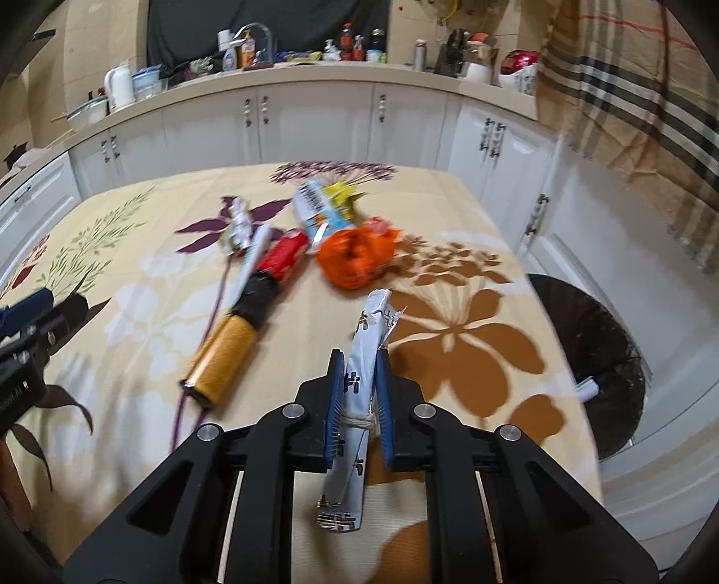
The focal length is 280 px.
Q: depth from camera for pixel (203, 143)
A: approximately 885 millimeters
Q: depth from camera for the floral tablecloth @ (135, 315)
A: approximately 165 millimeters
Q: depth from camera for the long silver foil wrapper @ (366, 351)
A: approximately 118 millimeters
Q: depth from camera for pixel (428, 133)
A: approximately 971 millimeters
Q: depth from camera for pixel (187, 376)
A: approximately 117 millimeters
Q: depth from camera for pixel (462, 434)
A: approximately 67 millimeters
